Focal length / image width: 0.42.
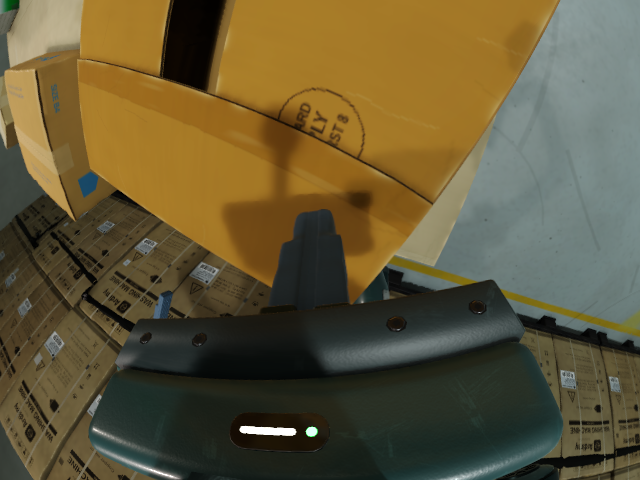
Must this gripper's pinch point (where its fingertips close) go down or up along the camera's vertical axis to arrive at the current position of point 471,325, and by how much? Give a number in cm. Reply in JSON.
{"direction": "down", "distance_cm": 2.7}

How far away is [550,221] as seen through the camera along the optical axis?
94.1 centimetres

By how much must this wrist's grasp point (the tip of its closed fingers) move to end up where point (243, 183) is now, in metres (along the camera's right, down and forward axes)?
(-0.059, -0.037, 0.054)

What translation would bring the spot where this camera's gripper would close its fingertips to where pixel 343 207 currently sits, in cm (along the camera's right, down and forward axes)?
(1.8, -1.5, 3.5)

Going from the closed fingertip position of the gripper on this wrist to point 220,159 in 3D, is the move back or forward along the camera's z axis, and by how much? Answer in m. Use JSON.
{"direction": "forward", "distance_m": 0.047}

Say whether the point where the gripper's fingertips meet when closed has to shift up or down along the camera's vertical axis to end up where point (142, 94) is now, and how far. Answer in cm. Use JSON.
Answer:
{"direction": "up", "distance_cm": 12.5}

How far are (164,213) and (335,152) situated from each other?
22.3cm

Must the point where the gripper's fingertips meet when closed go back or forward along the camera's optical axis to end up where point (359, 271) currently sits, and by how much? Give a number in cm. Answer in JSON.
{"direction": "forward", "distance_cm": 6.8}

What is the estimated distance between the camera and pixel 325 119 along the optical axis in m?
0.157

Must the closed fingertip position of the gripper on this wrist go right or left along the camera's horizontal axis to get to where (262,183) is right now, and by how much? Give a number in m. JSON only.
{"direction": "left", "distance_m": 0.042}

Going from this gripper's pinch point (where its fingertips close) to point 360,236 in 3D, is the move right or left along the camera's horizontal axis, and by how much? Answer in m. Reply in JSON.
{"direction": "right", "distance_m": 0.032}

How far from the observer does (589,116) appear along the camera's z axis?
601 mm

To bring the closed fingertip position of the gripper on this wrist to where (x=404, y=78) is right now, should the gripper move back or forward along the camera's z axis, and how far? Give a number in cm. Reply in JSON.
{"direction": "back", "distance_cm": 2.8}

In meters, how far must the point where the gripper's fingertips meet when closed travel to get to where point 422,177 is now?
0.073

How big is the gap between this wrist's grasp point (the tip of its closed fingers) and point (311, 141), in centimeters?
5.7

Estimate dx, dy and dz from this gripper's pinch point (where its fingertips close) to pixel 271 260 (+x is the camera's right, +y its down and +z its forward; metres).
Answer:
(-0.044, 0.028, 0.100)

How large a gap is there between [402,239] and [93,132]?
0.382m

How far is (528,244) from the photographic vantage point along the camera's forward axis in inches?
41.69

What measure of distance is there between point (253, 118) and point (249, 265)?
15.4cm

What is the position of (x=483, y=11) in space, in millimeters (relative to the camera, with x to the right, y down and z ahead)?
(83, -117, 83)
